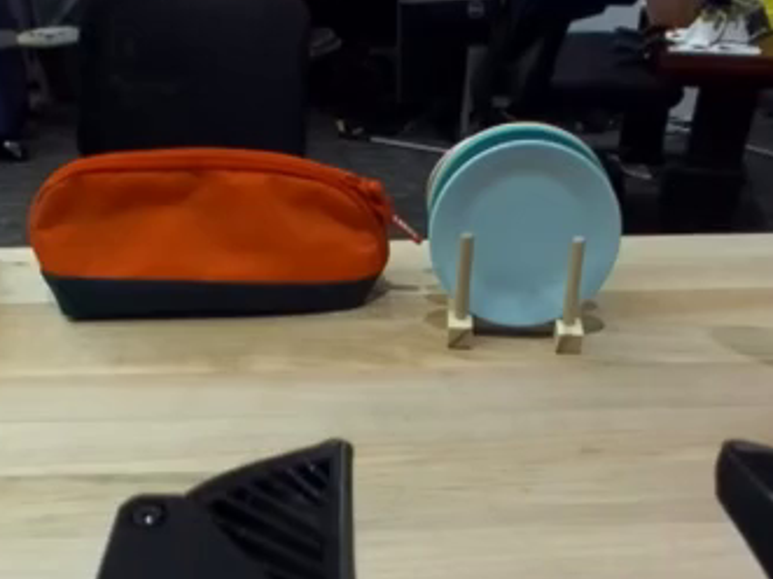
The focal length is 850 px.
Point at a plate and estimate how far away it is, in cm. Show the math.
Pixel: (531, 197)
Endpoints: (433, 233), (620, 233)
Span in the image = 620 - 433 = 187 px
Real span ≈ 11.2 cm
Depth = focal length · real span / span in the image = 850 · 11.2 / 187 = 50.9 cm
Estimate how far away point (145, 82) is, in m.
1.266
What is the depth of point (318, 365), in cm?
52.8
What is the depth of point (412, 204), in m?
2.766
